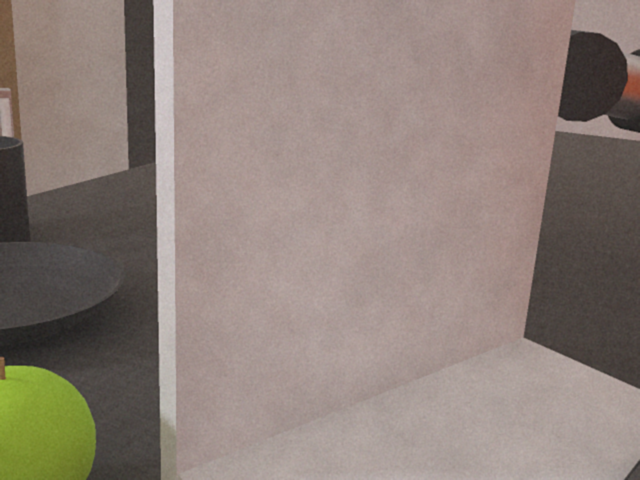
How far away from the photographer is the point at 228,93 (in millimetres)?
319

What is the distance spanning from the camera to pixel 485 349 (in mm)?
508

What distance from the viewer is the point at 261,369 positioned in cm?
37.8

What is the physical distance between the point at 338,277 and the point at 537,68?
0.624ft

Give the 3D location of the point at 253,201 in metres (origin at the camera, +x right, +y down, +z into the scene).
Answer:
(-0.031, -0.018, 0.344)

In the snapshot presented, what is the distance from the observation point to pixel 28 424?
31.5 centimetres

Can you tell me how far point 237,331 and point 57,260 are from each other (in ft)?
1.041

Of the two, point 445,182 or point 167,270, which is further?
point 445,182

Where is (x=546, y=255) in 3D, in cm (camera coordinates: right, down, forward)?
(24.1, 1.6, 77.3)

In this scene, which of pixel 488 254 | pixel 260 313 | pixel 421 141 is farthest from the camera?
pixel 488 254

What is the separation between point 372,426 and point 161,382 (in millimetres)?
125

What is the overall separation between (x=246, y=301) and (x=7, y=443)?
0.400ft

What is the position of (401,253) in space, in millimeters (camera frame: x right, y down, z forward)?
(47, 8, 423)

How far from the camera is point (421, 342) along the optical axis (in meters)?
0.459

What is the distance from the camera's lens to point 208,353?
35.2 cm

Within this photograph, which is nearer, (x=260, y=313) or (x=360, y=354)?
(x=260, y=313)

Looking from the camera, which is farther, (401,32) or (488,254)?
(488,254)

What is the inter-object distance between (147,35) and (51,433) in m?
2.786

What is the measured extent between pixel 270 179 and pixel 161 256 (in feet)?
0.205

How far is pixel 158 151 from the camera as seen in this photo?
0.321 m

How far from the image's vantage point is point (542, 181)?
495 millimetres

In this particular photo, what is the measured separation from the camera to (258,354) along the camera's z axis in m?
0.373

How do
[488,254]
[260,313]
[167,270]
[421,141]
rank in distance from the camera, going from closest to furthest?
[167,270] → [260,313] → [421,141] → [488,254]
